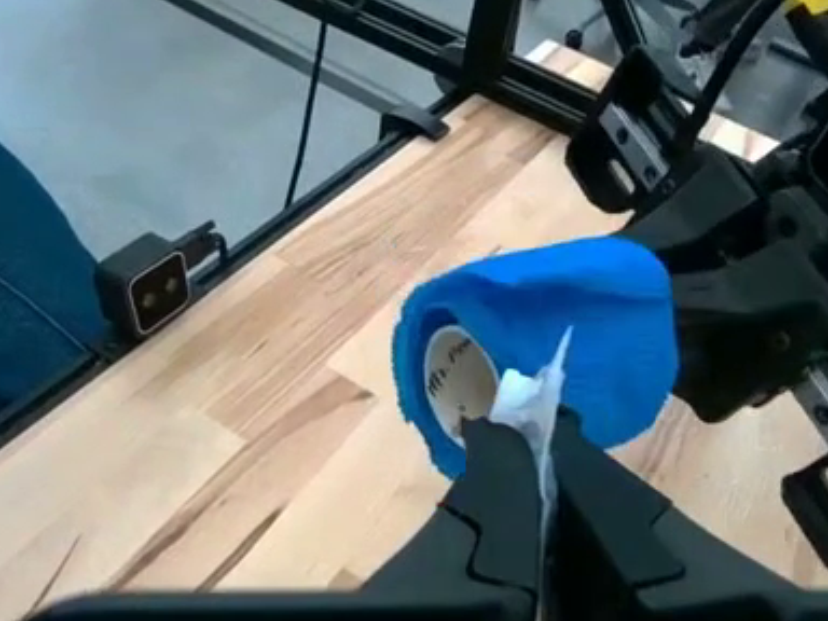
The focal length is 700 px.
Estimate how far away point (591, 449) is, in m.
0.091
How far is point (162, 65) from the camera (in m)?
2.017
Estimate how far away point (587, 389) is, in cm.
15.4
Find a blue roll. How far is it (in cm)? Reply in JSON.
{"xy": [497, 309], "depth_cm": 14.9}
